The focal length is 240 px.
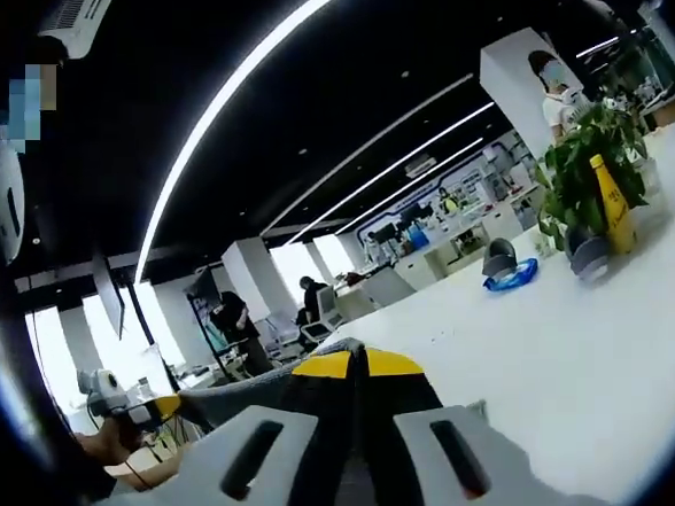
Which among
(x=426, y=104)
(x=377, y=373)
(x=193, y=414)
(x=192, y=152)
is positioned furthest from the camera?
(x=426, y=104)

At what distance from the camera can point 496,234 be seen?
7.455 feet

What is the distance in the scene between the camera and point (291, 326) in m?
3.368

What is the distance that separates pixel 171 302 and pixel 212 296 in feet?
10.340

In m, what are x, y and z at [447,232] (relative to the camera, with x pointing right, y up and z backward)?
(1.561, 0.285, -3.208)

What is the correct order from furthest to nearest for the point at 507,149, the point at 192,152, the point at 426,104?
the point at 507,149
the point at 426,104
the point at 192,152

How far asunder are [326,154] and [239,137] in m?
1.553

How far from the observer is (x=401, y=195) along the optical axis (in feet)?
16.708

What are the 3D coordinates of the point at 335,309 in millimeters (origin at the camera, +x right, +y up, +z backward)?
(-25, -718, -3045)

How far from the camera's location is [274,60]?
5.373ft

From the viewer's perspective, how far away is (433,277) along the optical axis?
2.681 m

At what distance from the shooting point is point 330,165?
3.938 m

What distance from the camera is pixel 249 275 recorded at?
4.554 meters

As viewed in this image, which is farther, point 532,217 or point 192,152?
point 532,217

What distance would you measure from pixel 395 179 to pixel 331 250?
2125mm

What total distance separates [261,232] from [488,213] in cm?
422.0

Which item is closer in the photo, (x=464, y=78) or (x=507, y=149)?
(x=464, y=78)

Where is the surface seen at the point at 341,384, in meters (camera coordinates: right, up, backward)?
(0.001, -0.048, -0.079)

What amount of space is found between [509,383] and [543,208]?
1.609 ft

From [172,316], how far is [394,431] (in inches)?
202.40

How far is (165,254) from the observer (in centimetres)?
363.9

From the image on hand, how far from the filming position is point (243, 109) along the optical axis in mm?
2044

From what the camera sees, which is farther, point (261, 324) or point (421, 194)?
point (421, 194)
